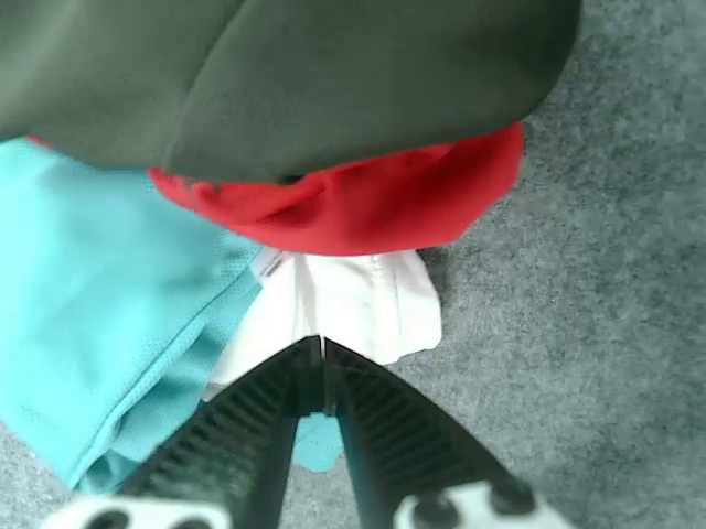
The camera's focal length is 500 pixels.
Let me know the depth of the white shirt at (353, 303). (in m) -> 0.190
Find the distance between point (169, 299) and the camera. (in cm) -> 16.4
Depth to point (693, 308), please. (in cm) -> 22.5
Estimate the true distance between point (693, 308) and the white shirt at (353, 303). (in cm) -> 15.7
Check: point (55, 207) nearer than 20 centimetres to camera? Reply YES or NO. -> YES
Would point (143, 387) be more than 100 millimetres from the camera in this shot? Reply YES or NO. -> YES
